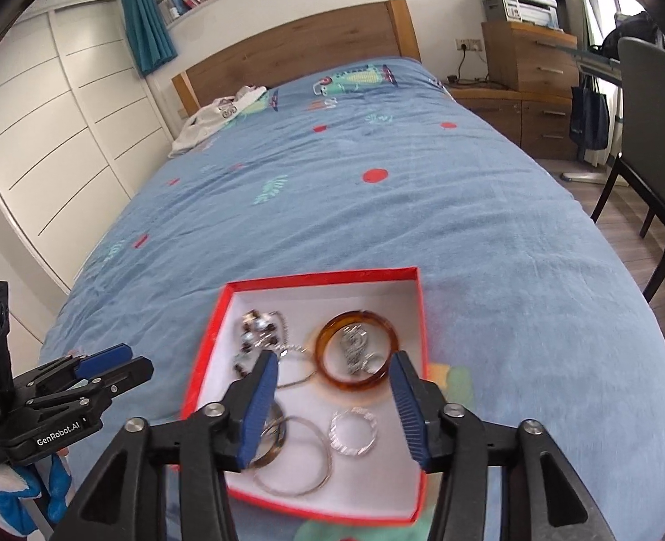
Prompt: How far is the spot at column 222, row 440 located from the red box at column 322, row 277, in inches? Number only.
Response: 8.1

Prompt: Is the camera more than 5 inches away from the red box at column 322, row 277?
Response: yep

Prompt: Could you work out the distance between the spot at column 356, row 394 and the spot at column 254, row 486, in inches? Number only.
Response: 4.7

Prompt: How far from the spot at column 271, row 453 is the spot at column 364, row 375, in inches? Number only.
Response: 4.1

Prompt: Between the spot at column 271, row 453 and the spot at column 439, row 112, how much farther out is the latter, in inches? Number only.
Response: 18.4

Prompt: Straight-line distance, the spot at column 439, row 112 to the spot at column 200, row 342, in inches? Number only.
Response: 31.1

